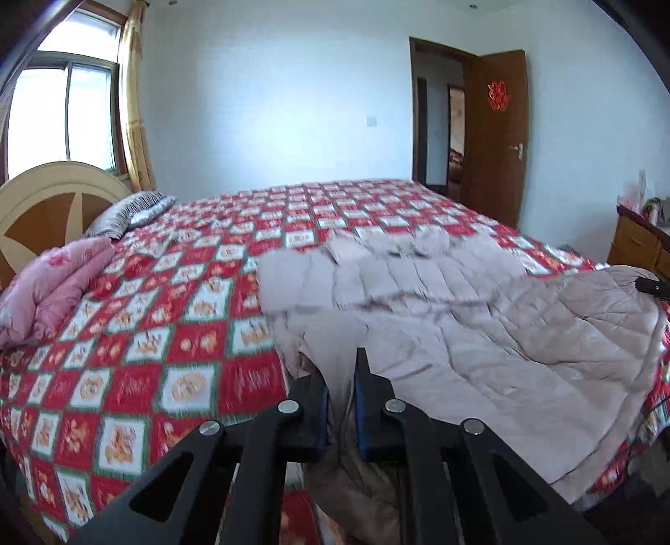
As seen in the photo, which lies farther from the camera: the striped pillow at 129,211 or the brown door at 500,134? The brown door is further.
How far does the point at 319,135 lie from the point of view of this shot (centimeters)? The depth is 209 cm.
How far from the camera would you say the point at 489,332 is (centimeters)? 29 cm or so.
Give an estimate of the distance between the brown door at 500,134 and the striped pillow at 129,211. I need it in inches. Somewhere around 123 in.
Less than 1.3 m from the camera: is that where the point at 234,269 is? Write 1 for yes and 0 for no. 1
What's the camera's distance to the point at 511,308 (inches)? It's about 12 in away.
